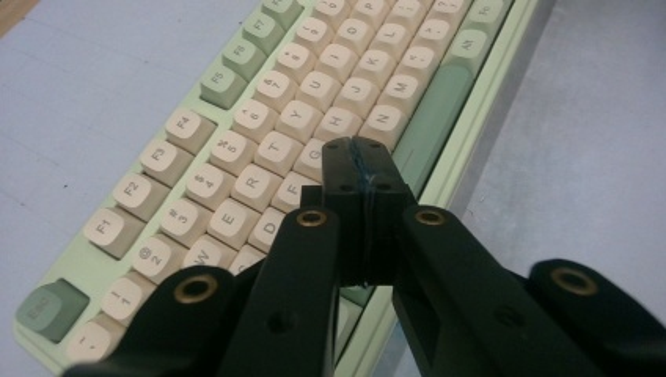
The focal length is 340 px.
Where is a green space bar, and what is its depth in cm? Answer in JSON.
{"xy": [445, 98], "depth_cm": 15.2}
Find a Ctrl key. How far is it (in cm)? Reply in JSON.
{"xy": [52, 308], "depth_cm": 13.4}
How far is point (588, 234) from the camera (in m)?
0.145
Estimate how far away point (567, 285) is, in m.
0.061
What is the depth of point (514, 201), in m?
0.156
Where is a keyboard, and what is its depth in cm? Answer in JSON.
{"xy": [387, 71], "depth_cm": 16.5}
